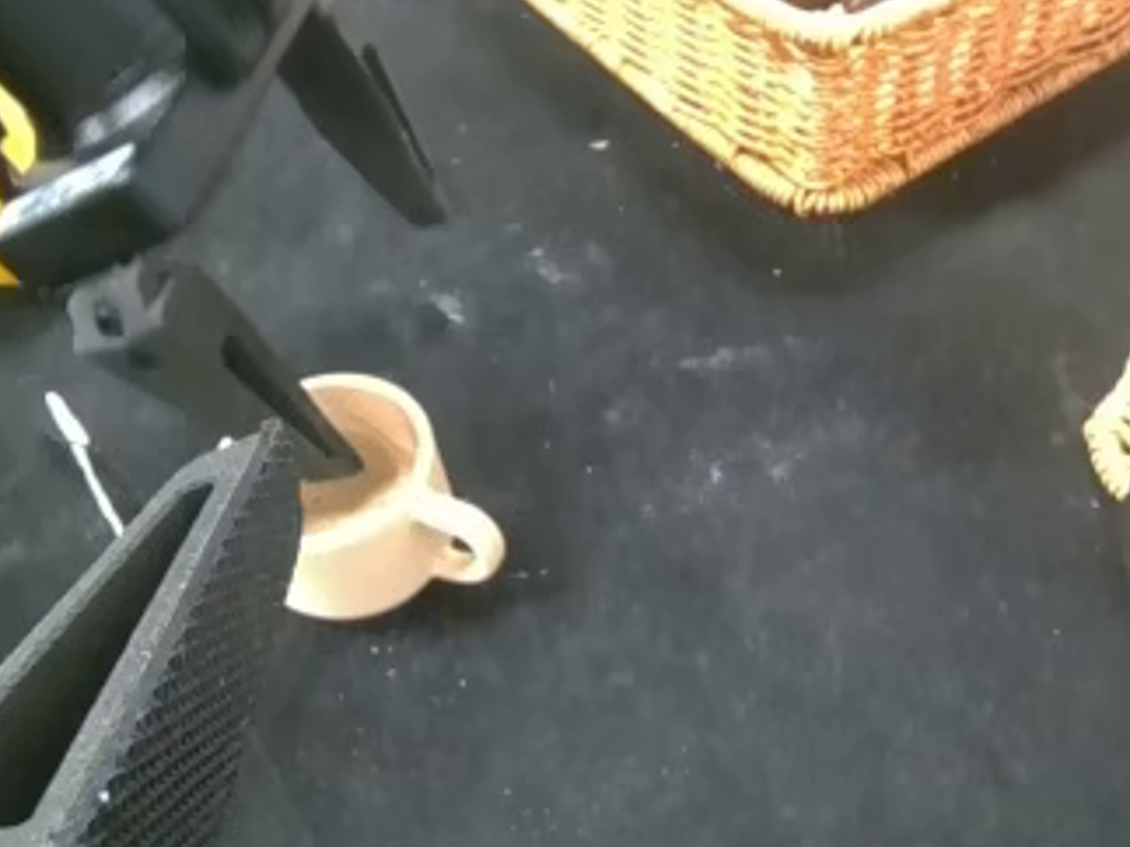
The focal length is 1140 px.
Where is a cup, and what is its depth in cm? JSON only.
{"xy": [397, 537], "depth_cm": 27.8}
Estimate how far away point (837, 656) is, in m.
0.283
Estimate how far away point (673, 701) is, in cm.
27.9
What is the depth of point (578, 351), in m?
0.347
